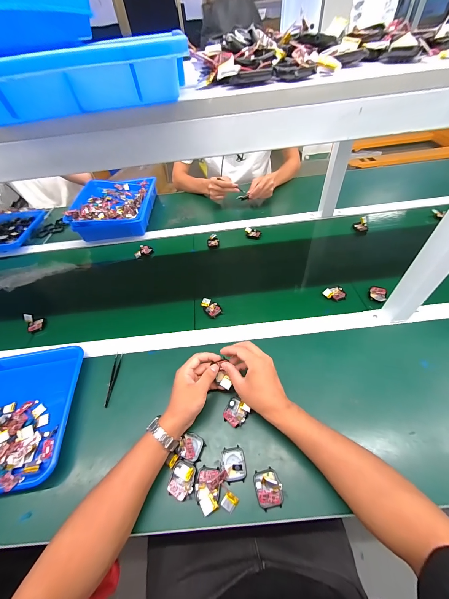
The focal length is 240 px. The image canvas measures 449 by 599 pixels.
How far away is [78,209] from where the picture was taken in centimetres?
79.5

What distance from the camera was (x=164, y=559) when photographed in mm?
463

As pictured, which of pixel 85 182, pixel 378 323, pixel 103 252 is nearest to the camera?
pixel 378 323

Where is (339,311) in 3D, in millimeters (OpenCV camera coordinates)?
(274, 28, 563)

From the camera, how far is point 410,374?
18.77 inches

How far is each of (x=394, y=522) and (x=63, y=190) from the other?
142.4 cm

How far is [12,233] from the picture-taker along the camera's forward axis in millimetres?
844

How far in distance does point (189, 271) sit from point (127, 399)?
0.41 m

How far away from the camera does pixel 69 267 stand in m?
1.21

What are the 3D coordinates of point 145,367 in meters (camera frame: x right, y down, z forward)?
(-0.168, 0.143, 0.501)

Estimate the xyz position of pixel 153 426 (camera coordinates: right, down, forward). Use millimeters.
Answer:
(-114, 205, 382)

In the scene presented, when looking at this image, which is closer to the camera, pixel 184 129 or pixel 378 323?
pixel 184 129

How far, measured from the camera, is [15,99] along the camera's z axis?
0.710 feet

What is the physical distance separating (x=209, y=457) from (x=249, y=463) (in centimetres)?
6.8

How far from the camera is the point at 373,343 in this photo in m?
0.54

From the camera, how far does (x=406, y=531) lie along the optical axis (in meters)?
0.27

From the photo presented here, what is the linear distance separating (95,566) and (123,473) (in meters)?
0.09

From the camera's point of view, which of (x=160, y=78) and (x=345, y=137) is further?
(x=345, y=137)

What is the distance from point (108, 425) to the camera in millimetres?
433

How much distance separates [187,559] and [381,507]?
0.40m

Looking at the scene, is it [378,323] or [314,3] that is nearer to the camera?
[314,3]

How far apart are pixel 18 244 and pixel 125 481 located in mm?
858

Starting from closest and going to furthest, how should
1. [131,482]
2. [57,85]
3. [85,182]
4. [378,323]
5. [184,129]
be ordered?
1. [57,85]
2. [184,129]
3. [131,482]
4. [378,323]
5. [85,182]
